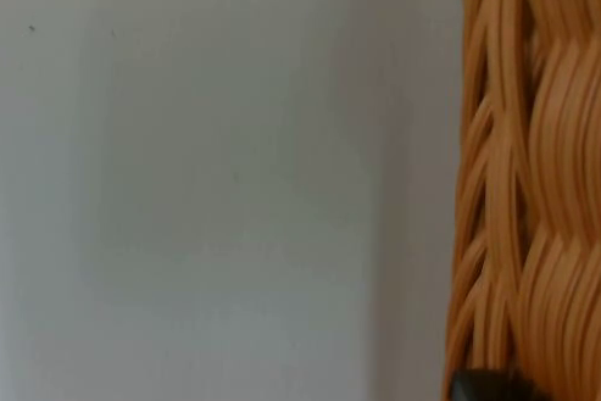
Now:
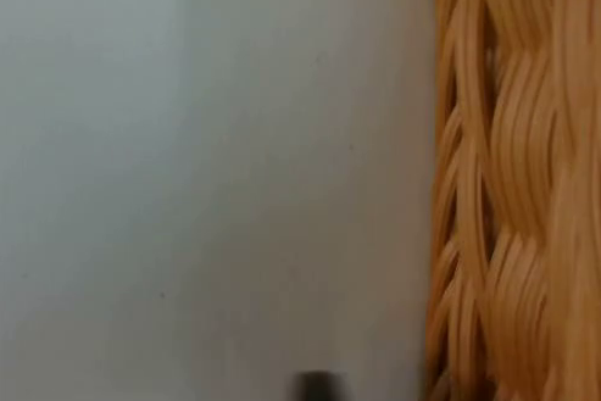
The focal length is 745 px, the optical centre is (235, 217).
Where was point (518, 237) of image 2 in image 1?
moved
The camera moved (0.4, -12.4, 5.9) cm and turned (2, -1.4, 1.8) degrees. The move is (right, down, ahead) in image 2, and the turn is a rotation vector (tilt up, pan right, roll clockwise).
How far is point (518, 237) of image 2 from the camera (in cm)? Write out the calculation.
In image 1: it moved, so can't triangulate
Depth ≈ 10.7 cm
